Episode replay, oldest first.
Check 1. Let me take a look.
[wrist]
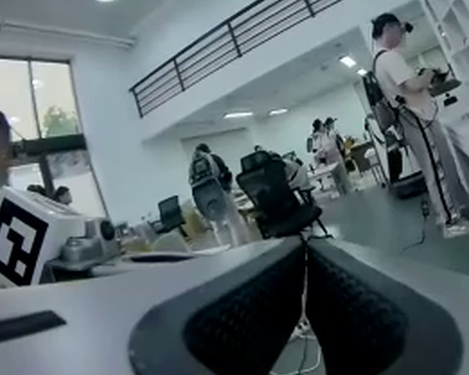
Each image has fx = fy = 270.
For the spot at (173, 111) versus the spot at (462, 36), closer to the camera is the spot at (462, 36).
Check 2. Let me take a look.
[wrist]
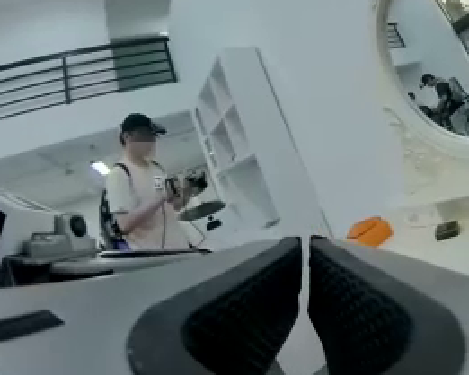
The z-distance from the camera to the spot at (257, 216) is one hundred ninety-eight centimetres.
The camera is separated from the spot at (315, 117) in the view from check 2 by one hundred twenty-two centimetres.
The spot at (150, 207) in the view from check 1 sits five hundred ninety-one centimetres from the camera.
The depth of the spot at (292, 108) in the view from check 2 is one hundred thirty-seven centimetres.
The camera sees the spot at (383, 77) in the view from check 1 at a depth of one hundred fifty-one centimetres.
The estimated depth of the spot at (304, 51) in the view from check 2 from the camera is one hundred ten centimetres.
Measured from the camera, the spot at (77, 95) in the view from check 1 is five hundred fifteen centimetres away.
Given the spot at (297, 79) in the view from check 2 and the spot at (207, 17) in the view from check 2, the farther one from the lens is the spot at (207, 17) in the view from check 2.
